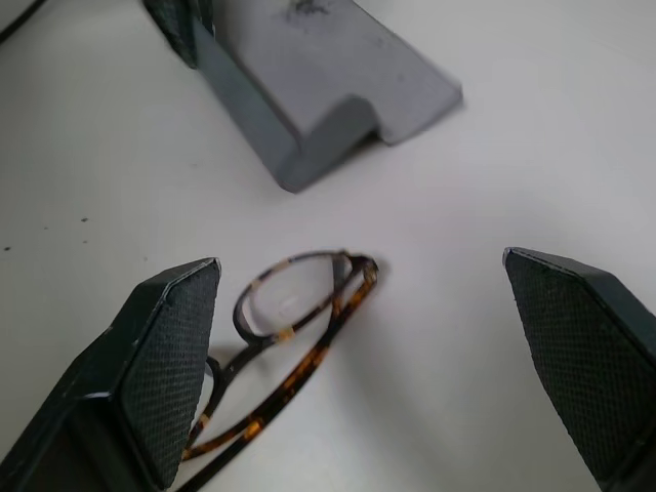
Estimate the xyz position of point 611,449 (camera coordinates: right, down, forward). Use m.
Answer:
(0.046, 0.033, 0.064)

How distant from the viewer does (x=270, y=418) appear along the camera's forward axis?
14.6cm

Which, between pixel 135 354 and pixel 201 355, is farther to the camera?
pixel 201 355

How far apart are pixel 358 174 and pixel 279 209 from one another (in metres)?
0.045

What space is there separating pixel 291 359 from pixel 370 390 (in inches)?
1.29

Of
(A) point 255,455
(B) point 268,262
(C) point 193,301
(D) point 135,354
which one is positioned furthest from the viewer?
(B) point 268,262

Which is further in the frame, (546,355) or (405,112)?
(405,112)

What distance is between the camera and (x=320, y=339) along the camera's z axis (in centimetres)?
16.0

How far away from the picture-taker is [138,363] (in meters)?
0.061

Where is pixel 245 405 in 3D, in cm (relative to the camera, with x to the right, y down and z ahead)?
(-2.9, 6.0, 15.1)

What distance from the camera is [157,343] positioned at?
6.6 centimetres

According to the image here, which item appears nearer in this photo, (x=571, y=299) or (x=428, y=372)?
(x=571, y=299)

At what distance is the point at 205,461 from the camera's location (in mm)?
141

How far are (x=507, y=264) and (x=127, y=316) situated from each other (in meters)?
0.086

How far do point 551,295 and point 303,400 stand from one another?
0.329 ft

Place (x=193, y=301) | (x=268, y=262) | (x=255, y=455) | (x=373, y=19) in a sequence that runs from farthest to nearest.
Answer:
(x=373, y=19) > (x=268, y=262) > (x=255, y=455) > (x=193, y=301)

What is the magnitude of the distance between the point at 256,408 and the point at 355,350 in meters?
0.043

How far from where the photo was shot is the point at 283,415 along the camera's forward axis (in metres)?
0.149

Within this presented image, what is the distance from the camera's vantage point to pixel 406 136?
0.223 metres

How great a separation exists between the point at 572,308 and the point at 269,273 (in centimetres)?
13.0

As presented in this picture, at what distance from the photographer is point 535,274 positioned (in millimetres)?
87

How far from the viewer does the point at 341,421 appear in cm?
14.6

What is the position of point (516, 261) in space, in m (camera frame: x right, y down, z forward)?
(0.046, 0.004, 0.096)
